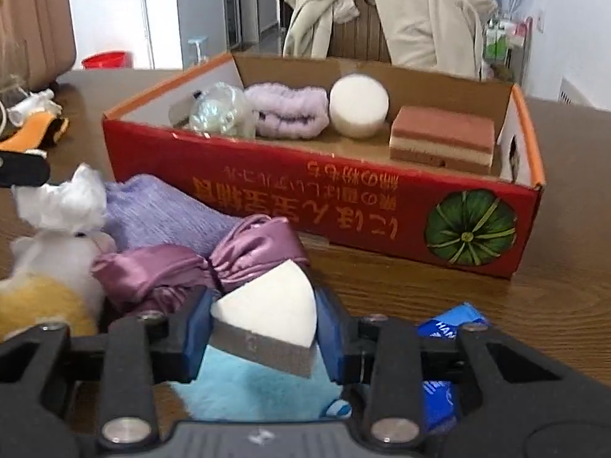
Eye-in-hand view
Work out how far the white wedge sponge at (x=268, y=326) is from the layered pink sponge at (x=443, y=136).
32.0 cm
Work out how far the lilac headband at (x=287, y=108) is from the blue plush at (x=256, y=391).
32.1 cm
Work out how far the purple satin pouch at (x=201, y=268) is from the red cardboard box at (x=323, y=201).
10.4 cm
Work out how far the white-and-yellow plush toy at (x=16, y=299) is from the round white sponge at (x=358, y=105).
34.9 cm
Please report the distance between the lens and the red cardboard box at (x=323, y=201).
29.5 cm
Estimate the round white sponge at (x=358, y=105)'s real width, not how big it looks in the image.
6.0 cm
